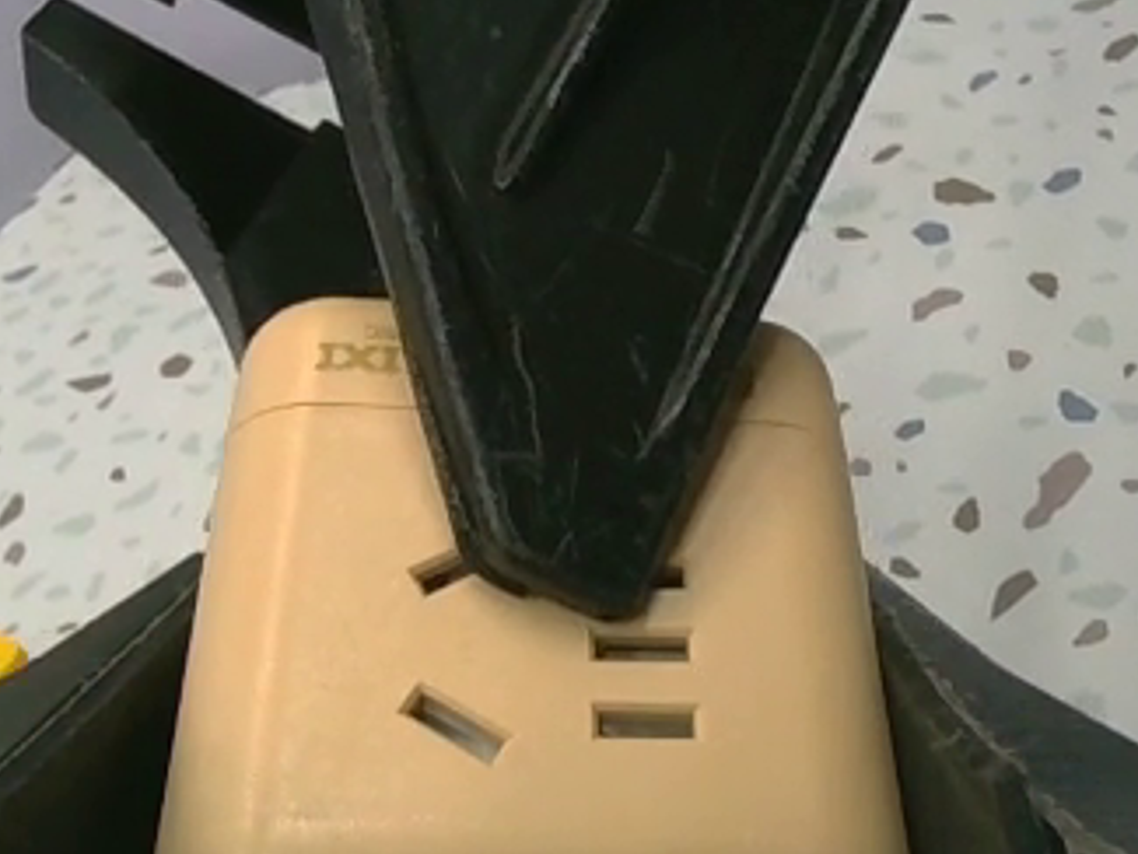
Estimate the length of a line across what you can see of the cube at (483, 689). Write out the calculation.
Real size ≈ 5.3 cm
Edge pixels: (187, 689), (877, 689)
Size in pixels = 877 - 187 = 690 px
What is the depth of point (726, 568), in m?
0.111
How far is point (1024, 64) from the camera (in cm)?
56.6
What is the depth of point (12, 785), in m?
0.085
